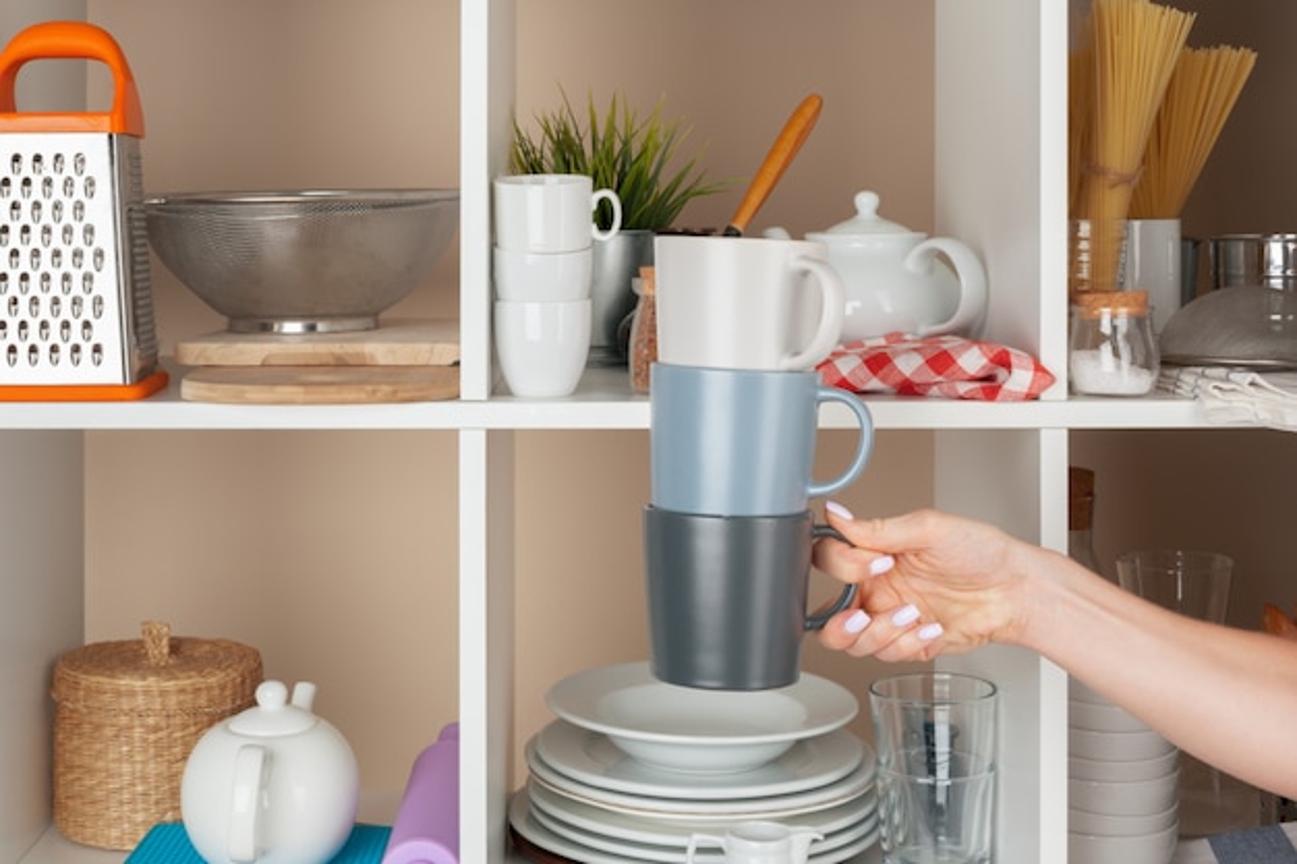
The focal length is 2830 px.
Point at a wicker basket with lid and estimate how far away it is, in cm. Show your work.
Pixel: (137, 728)
Edge pixels: (61, 831), (204, 641)
Span in pixels = sqrt((204 - 61)^2 + (831 - 641)^2) = 238 px
Physical span: about 18.4 cm
Distance = focal length * physical span / span in pixels = 2830 * 18.4 / 238 = 218.8 cm
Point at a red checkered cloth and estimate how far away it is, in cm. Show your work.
Pixel: (937, 369)
Edge pixels: (821, 363), (1053, 376)
Span in pixels = sqrt((1053 - 821)^2 + (376 - 363)^2) = 232 px
Physical span: about 16.0 cm
Distance = focal length * physical span / span in pixels = 2830 * 16.0 / 232 = 195.2 cm
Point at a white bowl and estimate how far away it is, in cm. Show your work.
Pixel: (699, 717)
Edge pixels: (545, 701), (848, 722)
Span in pixels = sqrt((848 - 545)^2 + (722 - 701)^2) = 304 px
Physical span: about 22.9 cm
Distance = focal length * physical span / span in pixels = 2830 * 22.9 / 304 = 213.2 cm
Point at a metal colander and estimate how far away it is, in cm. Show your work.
Pixel: (303, 251)
Edge pixels: (158, 255), (448, 243)
Span in pixels = sqrt((448 - 158)^2 + (255 - 243)^2) = 290 px
Physical span: about 21.1 cm
Distance = focal length * physical span / span in pixels = 2830 * 21.1 / 290 = 205.9 cm
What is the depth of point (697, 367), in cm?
166.8
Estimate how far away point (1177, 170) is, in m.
2.178
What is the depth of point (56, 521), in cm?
227.1
